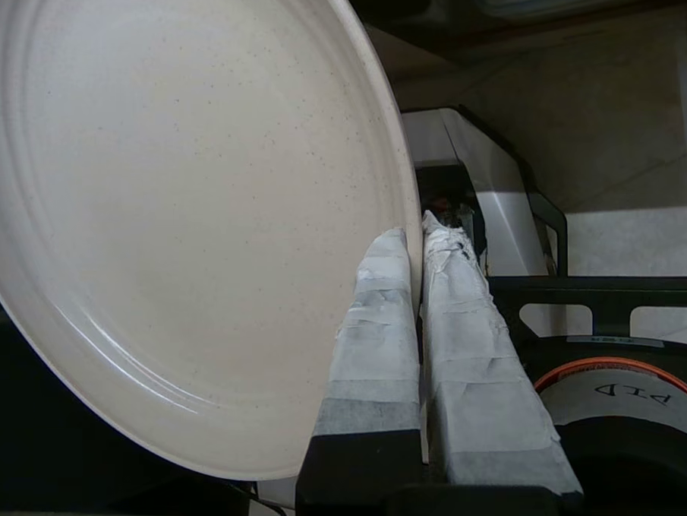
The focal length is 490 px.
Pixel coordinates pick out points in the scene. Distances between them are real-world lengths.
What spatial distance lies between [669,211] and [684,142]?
135mm

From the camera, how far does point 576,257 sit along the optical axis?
103.0 cm

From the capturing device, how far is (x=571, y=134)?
98.4 cm

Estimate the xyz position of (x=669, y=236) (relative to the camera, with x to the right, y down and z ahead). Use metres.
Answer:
(0.662, -0.043, 0.938)

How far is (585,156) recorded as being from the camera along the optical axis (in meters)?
0.980

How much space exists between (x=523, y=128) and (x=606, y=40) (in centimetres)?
22.2

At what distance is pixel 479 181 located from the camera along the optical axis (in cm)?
81.5

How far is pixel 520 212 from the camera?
82.3cm

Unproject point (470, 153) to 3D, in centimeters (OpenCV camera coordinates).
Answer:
(21.2, -17.4, 79.7)

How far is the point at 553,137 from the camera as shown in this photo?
39.44 inches

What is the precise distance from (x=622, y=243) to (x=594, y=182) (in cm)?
14.3

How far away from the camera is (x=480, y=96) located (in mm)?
1052

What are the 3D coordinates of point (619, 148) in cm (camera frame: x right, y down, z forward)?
(56.0, -22.2, 94.8)

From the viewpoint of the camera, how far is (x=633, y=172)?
94.5cm

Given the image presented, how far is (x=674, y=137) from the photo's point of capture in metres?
0.897
